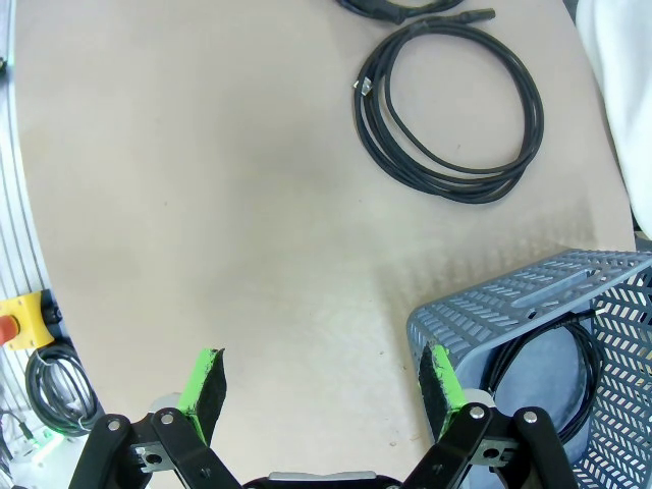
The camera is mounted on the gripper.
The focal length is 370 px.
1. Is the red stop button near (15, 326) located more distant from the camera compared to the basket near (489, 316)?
yes
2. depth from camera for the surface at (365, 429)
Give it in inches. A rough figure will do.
12
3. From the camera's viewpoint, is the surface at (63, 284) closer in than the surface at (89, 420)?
yes
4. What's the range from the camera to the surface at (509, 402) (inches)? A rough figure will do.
13
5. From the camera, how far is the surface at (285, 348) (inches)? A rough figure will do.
12
